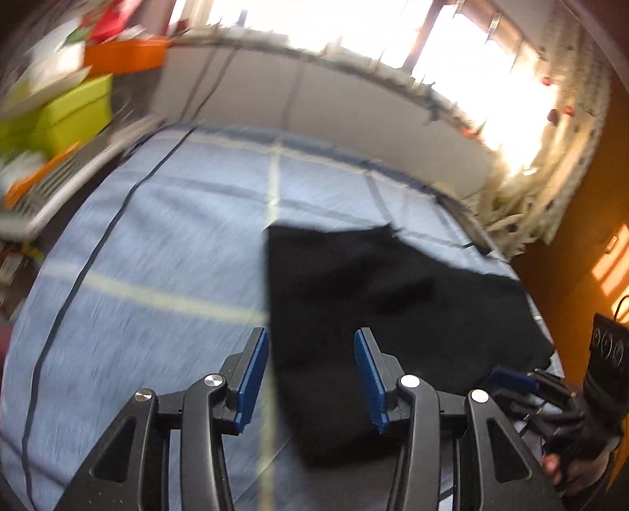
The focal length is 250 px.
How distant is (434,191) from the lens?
502mm

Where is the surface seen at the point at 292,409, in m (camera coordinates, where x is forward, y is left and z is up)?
(0.122, 0.013, -0.089)

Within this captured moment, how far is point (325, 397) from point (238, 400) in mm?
85

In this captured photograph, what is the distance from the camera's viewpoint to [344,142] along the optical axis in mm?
621

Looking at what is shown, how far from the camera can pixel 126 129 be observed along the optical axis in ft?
1.193

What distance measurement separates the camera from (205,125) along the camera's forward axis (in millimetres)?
370

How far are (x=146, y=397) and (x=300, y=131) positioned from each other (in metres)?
0.651

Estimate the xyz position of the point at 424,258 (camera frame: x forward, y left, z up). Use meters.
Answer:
(0.269, -0.130, -0.003)

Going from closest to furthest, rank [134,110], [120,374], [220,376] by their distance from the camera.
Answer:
[220,376] < [120,374] < [134,110]

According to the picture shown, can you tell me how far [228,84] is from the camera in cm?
47.0

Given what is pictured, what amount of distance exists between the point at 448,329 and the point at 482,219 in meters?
0.728

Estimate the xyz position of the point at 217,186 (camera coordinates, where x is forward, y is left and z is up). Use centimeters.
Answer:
(26.2, 11.3, 8.2)

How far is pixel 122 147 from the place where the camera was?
1.061 ft

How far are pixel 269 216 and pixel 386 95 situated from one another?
21.12 inches

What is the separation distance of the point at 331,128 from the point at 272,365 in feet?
2.013

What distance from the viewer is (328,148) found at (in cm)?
41.2

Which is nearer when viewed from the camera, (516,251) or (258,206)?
(258,206)

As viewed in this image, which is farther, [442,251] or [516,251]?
[516,251]

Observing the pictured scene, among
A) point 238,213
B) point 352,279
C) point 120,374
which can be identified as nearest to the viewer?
point 120,374

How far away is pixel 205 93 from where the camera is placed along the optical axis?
47.3 centimetres

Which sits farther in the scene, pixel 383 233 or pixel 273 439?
pixel 383 233

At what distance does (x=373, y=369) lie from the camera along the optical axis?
0.084 metres

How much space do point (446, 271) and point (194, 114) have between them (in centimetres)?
65.2
